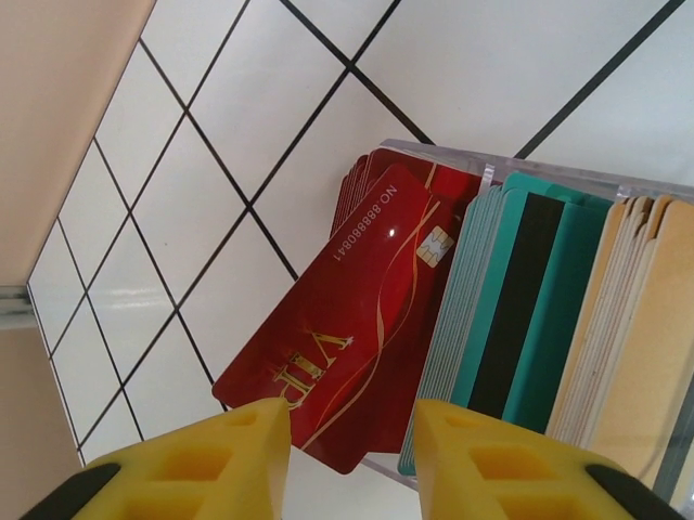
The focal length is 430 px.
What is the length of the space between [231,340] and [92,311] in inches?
7.40

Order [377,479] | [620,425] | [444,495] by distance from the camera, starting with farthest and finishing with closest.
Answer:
[377,479] → [620,425] → [444,495]

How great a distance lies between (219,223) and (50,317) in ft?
0.908

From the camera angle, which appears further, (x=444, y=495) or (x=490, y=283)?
(x=490, y=283)

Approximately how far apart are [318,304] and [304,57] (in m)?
0.170

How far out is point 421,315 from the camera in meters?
0.130

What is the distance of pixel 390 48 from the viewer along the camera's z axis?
20.5 centimetres

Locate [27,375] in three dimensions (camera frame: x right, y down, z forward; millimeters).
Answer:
(-347, 123, 464)

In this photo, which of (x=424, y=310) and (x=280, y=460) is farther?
(x=424, y=310)

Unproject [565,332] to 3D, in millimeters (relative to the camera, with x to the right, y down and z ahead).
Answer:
(60, 19, 115)

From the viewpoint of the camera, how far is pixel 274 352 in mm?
124

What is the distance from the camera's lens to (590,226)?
0.112 m

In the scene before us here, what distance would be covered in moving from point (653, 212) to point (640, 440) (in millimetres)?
58

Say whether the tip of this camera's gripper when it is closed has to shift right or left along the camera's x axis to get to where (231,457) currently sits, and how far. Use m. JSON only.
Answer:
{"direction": "left", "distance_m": 0.019}

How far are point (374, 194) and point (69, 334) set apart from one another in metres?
0.397

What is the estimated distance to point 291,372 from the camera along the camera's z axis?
0.125 meters

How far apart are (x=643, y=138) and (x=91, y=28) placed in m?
0.402

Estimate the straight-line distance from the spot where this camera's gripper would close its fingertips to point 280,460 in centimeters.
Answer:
1.7

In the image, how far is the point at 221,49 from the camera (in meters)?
0.279

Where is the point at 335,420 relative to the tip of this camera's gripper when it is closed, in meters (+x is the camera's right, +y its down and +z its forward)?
(-0.004, 0.014, 0.037)

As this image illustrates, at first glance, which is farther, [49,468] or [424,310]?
[49,468]

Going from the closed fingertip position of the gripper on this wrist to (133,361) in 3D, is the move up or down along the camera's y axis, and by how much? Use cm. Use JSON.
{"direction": "down", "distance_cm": 4.3}

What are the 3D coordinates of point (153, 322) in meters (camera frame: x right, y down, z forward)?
(-0.142, 0.044, 0.318)

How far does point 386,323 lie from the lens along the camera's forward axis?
129 mm

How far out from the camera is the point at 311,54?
0.234m

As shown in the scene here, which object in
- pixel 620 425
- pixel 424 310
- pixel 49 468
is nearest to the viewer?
pixel 620 425

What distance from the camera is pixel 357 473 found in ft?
0.687
